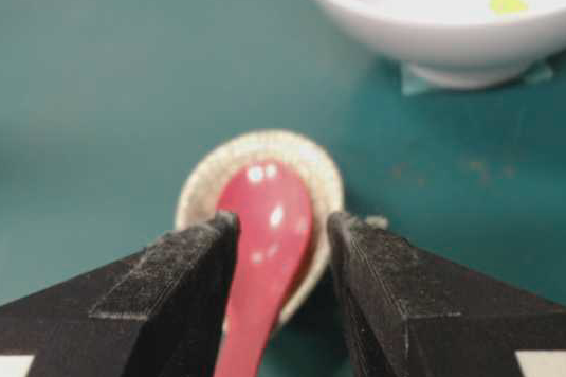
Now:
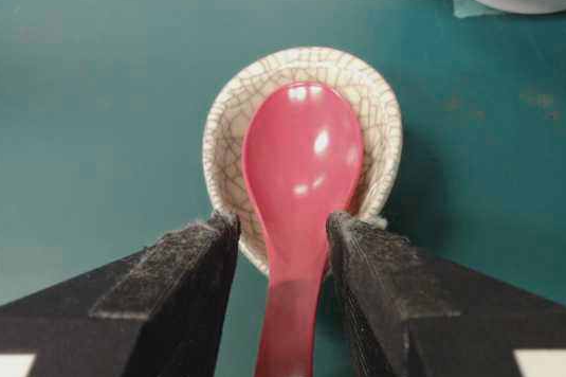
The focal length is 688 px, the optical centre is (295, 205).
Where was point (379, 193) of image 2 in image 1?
[322, 257]
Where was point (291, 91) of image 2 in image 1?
[251, 170]
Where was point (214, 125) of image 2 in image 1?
[185, 203]
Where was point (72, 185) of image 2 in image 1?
[71, 258]
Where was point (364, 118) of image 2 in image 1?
[313, 191]
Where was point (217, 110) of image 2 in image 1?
[188, 190]
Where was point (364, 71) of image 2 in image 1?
[313, 150]
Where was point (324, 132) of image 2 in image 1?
[278, 206]
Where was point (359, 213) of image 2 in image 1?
[307, 273]
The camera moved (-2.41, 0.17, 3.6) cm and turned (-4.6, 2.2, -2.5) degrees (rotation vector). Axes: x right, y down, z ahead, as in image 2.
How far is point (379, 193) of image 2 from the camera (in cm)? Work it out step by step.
In image 1: (322, 257)
Lens distortion: small
Corrected for the turn = (322, 257) rotated by (4.6, -2.2, 2.5) degrees = (294, 202)
Parallax in x = 294 - 379 = -85 px
Pixels from centre = 294 - 295 = -1 px
Depth = (focal length · move right - pixels from centre · move ahead) / parallax = (688 · (-2.41) - (-1) · 3.6) / (-85) = (-1658.08 - (-3.6)) / (-85) = -1654.48 / (-85) = 19.5 cm
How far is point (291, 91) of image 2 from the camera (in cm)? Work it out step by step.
In image 1: (251, 170)
Lens distortion: small
Corrected for the turn = (251, 170) rotated by (4.6, -2.2, 2.5) degrees = (227, 112)
Parallax in x = 227 - 291 = -64 px
Pixels from centre = 227 - 295 = -68 px
Depth = (focal length · move right - pixels from centre · move ahead) / parallax = (688 · (-2.41) - (-68) · 3.6) / (-64) = (-1658.08 - (-244.8)) / (-64) = -1413.28 / (-64) = 22.1 cm
